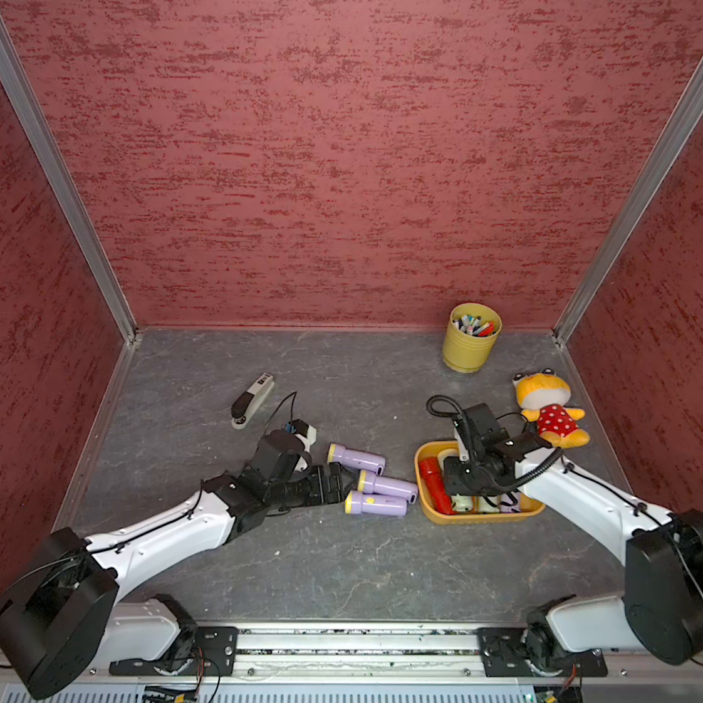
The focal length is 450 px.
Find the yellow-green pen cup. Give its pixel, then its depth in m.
(471, 333), 1.051 m
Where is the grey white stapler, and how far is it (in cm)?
(261, 388), 105.9 cm
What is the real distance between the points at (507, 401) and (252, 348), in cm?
65.4
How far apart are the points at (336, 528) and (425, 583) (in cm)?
19.1
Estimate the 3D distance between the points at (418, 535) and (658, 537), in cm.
47.9
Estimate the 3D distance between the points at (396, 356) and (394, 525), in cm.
45.0
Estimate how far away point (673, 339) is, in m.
0.88
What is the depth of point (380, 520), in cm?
90.2
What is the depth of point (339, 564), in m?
0.85
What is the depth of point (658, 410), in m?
0.93
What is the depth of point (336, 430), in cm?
103.8
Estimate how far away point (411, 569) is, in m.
0.84
